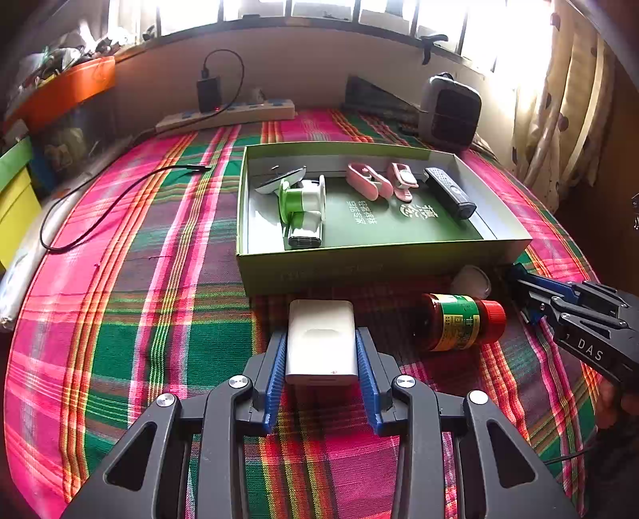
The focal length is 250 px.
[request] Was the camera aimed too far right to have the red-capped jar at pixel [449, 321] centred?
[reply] no
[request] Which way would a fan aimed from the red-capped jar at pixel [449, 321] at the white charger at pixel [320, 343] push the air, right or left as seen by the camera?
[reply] left
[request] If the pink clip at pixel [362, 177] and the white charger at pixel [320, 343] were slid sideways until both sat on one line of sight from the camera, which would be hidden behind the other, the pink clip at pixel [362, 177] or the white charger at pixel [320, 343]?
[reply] the pink clip
